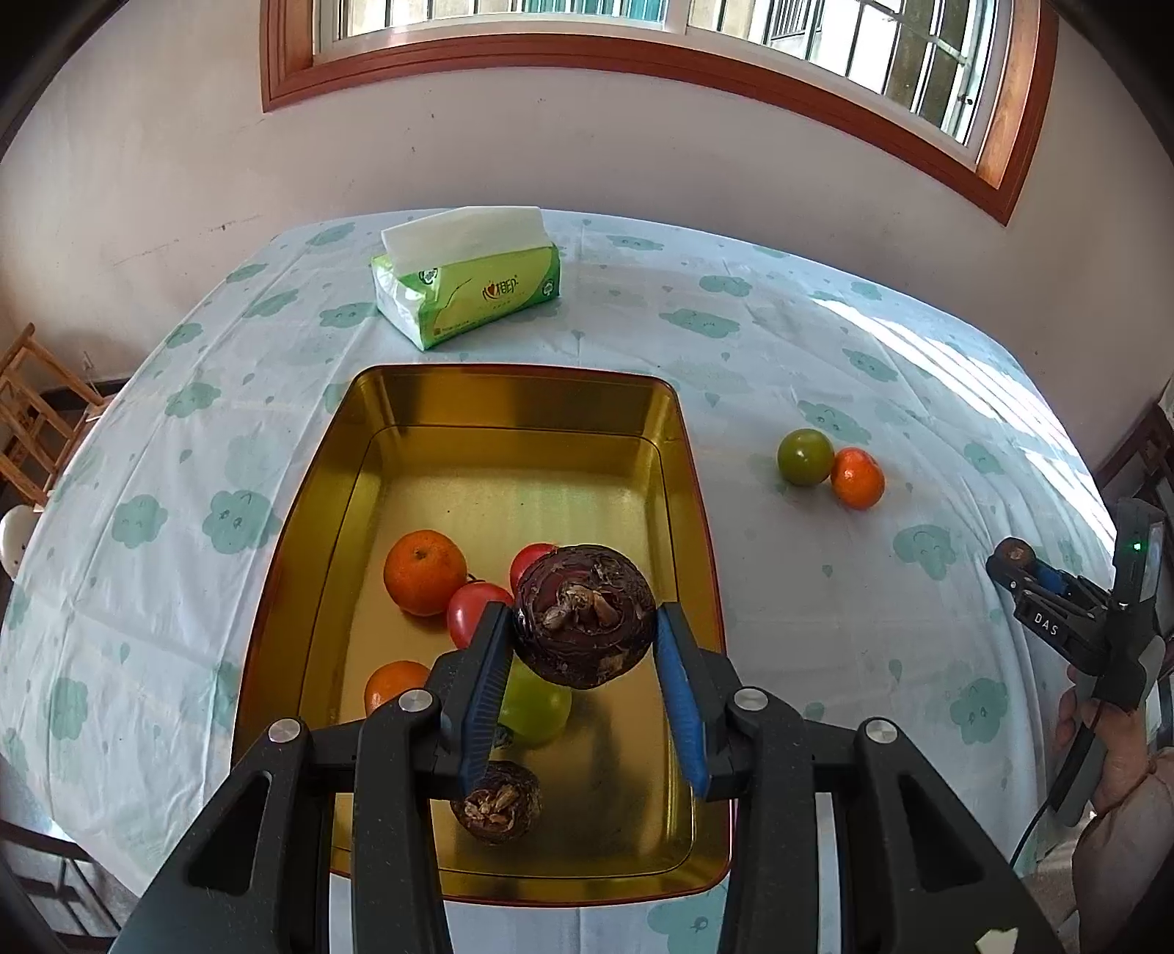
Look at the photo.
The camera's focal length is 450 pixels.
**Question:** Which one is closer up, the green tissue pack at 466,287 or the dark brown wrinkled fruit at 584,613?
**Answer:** the dark brown wrinkled fruit

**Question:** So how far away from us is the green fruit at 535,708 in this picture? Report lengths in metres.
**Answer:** 0.151 m

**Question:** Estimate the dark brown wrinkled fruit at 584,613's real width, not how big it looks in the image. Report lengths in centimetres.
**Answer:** 3.5 cm

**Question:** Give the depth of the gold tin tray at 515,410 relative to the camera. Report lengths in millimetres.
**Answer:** 253 mm

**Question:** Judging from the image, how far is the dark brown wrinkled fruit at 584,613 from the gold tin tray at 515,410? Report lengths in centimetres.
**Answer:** 17.2 cm

